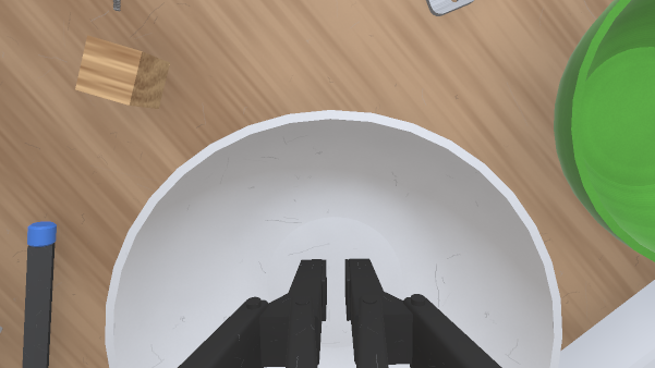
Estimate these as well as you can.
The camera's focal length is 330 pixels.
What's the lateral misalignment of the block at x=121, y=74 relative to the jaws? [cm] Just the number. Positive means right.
-8.7

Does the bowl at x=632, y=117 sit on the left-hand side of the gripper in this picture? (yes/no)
no

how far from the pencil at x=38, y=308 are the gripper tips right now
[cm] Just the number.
14.5

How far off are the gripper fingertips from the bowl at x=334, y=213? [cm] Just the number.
3.0

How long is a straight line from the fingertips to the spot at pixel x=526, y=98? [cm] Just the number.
12.3

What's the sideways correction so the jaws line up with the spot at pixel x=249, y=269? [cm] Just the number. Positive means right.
-4.2

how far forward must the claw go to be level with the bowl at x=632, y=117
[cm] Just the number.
2.2

